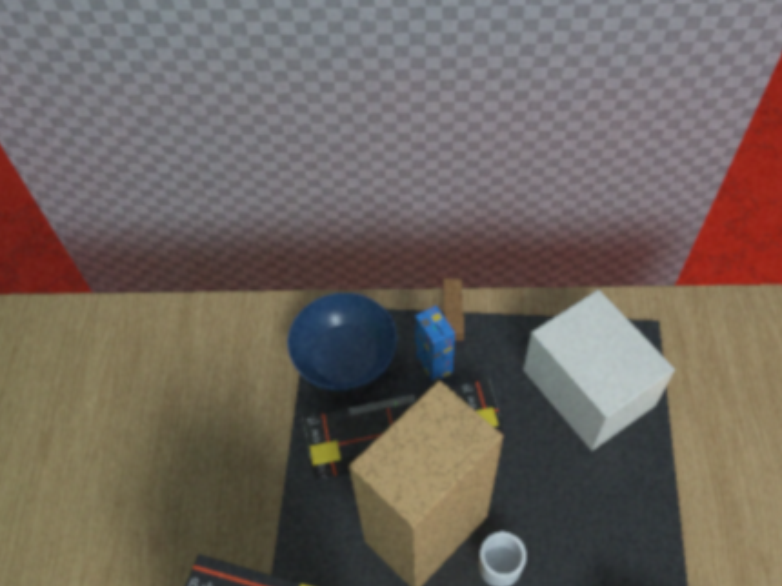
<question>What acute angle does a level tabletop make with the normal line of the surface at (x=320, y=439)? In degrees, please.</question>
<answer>90</answer>
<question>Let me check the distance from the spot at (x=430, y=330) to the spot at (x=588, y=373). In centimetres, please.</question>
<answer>15</answer>
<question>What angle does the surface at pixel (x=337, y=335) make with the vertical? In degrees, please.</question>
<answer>89</answer>
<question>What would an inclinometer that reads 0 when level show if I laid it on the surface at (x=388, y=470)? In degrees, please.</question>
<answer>0</answer>
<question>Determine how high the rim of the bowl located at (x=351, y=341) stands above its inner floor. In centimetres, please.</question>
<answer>3</answer>
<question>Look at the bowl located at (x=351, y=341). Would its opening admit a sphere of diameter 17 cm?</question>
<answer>No.</answer>
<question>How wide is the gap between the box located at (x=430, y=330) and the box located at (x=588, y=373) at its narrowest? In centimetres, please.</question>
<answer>7</answer>
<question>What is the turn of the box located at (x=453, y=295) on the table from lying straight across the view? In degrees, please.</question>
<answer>89</answer>
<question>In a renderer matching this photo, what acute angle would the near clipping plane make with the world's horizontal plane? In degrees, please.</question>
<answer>32</answer>
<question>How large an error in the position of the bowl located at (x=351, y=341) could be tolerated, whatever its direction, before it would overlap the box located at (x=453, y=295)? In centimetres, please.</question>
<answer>5</answer>
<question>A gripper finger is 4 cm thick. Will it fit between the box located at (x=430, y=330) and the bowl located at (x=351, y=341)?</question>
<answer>No.</answer>
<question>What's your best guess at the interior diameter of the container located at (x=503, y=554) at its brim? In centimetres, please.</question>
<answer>3</answer>
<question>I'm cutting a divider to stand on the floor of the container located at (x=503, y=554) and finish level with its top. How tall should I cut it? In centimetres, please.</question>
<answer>3</answer>
